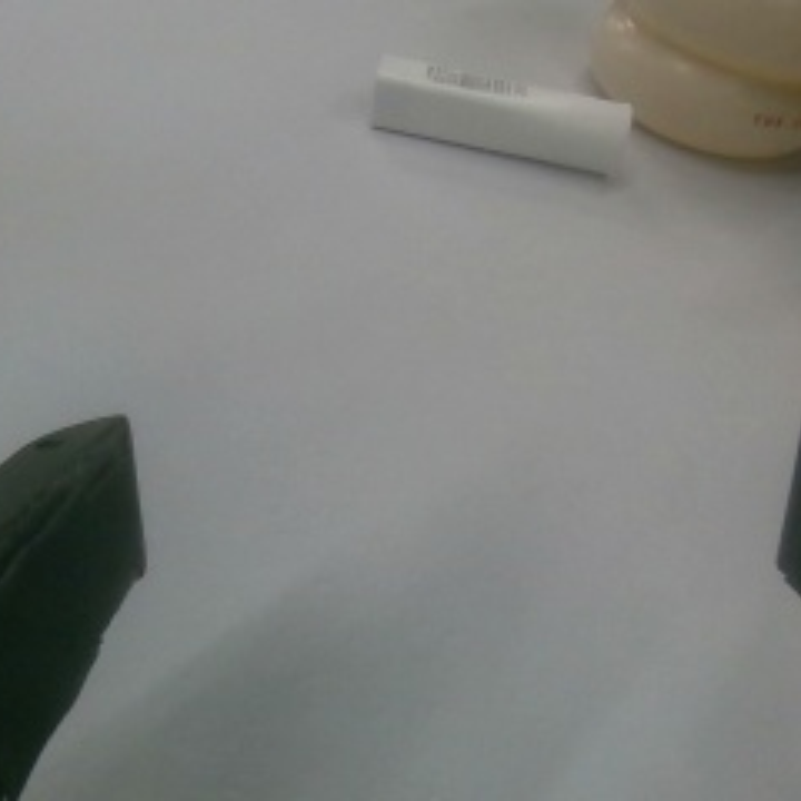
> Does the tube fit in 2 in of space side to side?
yep
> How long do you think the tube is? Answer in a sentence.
I'd guess 3.5 in.
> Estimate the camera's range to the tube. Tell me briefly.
About 9.7 in from the camera.
